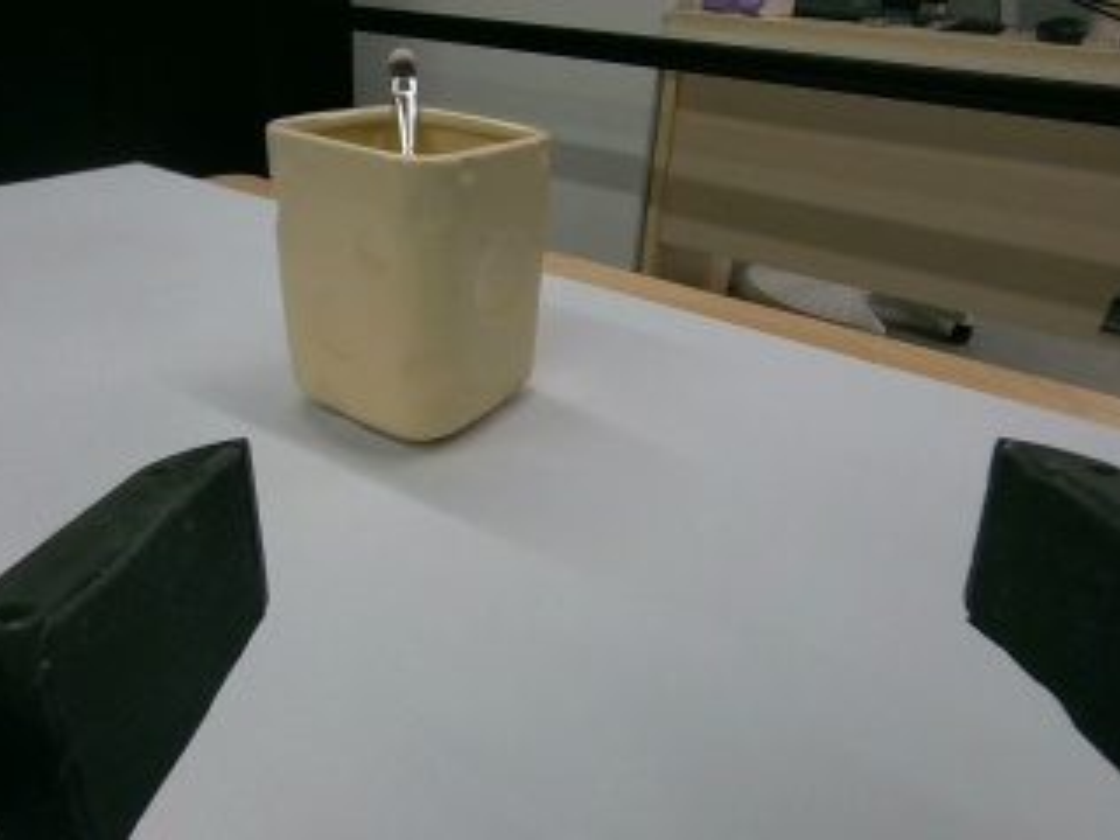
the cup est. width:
9.6 cm
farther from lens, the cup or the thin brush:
The thin brush
